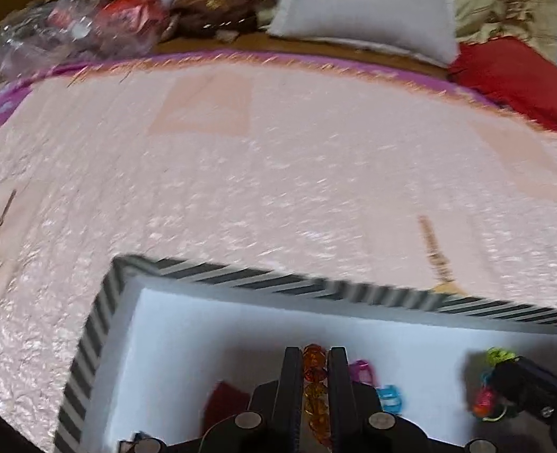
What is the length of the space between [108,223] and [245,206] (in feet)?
0.351

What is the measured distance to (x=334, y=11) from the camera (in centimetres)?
55.6

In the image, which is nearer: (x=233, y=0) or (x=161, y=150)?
(x=161, y=150)

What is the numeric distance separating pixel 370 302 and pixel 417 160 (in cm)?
18.1

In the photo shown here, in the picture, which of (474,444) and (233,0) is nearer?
(474,444)

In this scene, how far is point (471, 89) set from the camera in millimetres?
446

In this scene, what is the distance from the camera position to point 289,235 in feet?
0.728

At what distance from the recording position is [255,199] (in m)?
0.243

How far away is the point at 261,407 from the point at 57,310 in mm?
175

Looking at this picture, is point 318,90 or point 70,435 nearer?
point 70,435

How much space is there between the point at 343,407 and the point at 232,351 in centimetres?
10.1

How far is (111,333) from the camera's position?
0.154m

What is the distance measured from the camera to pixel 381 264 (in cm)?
21.0

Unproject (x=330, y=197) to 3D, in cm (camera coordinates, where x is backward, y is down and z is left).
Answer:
(-24.7, -2.3, -4.0)

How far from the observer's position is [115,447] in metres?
0.127

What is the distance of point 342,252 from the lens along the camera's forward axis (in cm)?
21.5

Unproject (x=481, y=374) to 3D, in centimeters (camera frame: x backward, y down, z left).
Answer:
(-15.3, 8.6, -12.1)
